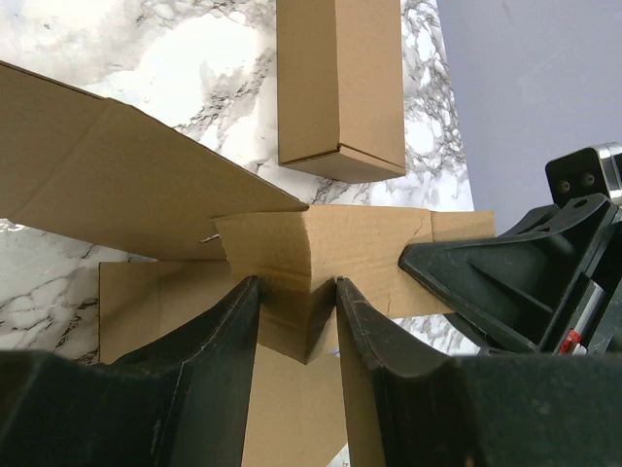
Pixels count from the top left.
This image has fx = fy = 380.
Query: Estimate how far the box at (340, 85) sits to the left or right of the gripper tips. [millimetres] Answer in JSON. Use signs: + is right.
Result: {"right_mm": 23}
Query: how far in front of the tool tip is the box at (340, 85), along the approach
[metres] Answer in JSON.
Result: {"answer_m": 0.140}
